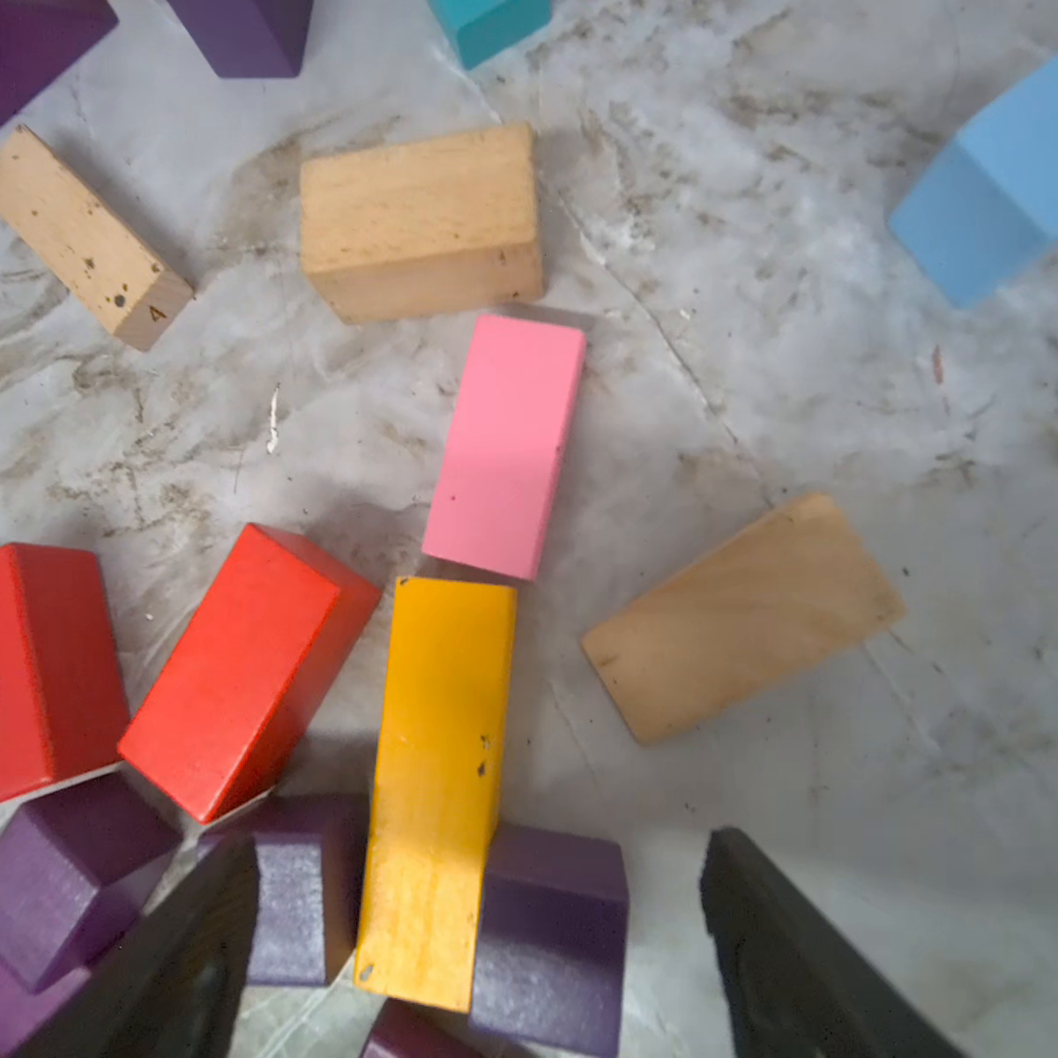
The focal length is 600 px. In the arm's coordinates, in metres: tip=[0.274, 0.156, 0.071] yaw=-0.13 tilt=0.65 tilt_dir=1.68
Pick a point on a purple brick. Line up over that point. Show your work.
Purple brick: at (551, 916)
Going straight down, the gripper lands at: (528, 778)
Error right in the picture ≈ 0.008 m
Error up in the picture ≈ -0.018 m
Picture right, in the arm's axes = (cos(yaw), sin(yaw)) = (cos(-0.13), sin(-0.13)) = (0.992, -0.130)
Picture up, in the arm's axes = (-sin(yaw), cos(yaw)) = (0.130, 0.992)
Move = error right * picture right + error up * picture up = 0.008 * (0.992, -0.130) + (-0.018) * (0.130, 0.992) = (0.006, -0.019) m
Goal = tip + move = (0.274, 0.156) + (0.006, -0.019) = (0.280, 0.137) m
Length of the move = sqrt(0.006^2 + (-0.019)^2) = 0.01992 m
Lined up already (within 0.02 m)? 0.01992 < 0.02, so yes
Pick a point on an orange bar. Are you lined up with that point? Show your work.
Orange bar: at (443, 778)
Going straight down, the gripper lands at: (528, 778)
Error right in the picture ≈ -0.018 m
Error up in the picture ≈ 0.003 m
Picture right, in the arm's axes = (cos(yaw), sin(yaw)) = (cos(-0.13), sin(-0.13)) = (0.992, -0.130)
Picture up, in the arm's axes = (-sin(yaw), cos(yaw)) = (0.130, 0.992)
Move = error right * picture right + error up * picture up = -0.018 * (0.992, -0.130) + 0.003 * (0.130, 0.992) = (-0.017, 0.005) m
Goal = tip + move = (0.274, 0.156) + (-0.017, 0.005) = (0.257, 0.161) m
Length of the move = sqrt((-0.017)^2 + 0.005^2) = 0.018 m
Lined up (within 0.02 m)? 0.018 < 0.02, so yes
